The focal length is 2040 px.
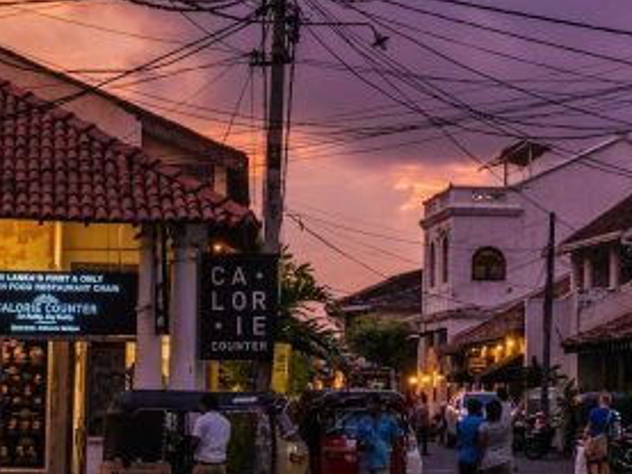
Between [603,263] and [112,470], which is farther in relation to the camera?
[603,263]

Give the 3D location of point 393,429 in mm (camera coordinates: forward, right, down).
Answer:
(27796, 1056, 2622)

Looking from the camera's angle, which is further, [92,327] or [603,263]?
[603,263]

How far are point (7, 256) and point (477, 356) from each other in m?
47.7

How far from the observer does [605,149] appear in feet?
258

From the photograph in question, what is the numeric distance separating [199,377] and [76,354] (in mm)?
2118

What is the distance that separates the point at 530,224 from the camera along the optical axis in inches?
3134

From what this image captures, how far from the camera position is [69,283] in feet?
87.0

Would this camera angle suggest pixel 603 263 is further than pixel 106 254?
Yes

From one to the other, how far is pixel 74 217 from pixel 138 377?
2.33 m

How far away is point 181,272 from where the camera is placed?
91.0 ft

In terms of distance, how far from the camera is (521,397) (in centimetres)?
6639

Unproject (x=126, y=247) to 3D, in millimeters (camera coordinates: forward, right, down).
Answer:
(29732, -2733, 147)

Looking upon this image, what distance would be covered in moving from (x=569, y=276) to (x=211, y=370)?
1626 inches

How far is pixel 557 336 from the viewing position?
6660 centimetres

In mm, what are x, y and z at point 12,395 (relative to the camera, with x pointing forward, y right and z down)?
(29304, -4298, 2249)

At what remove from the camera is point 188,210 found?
27.2m

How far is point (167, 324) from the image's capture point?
28.0 metres

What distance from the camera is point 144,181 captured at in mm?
27957

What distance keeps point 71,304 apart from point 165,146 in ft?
37.9

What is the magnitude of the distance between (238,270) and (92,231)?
2777 millimetres

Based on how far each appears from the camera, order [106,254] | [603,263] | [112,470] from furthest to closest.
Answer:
[603,263], [106,254], [112,470]

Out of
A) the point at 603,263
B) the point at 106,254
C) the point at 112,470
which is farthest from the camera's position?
the point at 603,263
